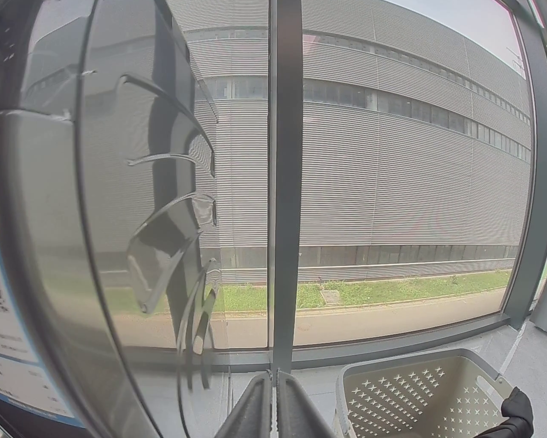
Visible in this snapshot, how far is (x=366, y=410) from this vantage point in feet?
1.242

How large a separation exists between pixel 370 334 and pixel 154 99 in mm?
1048

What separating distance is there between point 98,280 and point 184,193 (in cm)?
14.3

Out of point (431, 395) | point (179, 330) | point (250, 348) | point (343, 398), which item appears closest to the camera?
point (179, 330)

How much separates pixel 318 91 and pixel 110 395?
0.800 meters

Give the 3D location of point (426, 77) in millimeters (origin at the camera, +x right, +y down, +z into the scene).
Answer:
(564, -556, 677)

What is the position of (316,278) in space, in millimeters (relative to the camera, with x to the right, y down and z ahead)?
(155, 213, 770)

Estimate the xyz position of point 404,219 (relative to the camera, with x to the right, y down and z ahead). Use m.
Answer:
(0.488, -0.012, 0.766)

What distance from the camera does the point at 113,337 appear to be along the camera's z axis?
7.1 centimetres

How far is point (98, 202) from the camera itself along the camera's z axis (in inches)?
2.85

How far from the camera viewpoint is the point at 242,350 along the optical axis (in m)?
0.774

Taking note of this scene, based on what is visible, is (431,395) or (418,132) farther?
(418,132)

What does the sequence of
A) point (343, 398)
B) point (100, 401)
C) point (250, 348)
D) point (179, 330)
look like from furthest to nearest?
point (250, 348), point (343, 398), point (179, 330), point (100, 401)

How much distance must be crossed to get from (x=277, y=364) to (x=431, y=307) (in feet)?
2.548

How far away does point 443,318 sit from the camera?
0.880m

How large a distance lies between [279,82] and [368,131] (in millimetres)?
354

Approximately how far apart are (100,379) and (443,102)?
1.105 metres

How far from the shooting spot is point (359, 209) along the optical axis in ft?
2.437

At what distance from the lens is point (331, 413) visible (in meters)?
0.528

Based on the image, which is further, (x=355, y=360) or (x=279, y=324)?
(x=355, y=360)

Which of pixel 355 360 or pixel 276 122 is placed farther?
pixel 355 360

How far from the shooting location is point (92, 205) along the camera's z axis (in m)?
0.068

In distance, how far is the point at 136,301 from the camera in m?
0.096
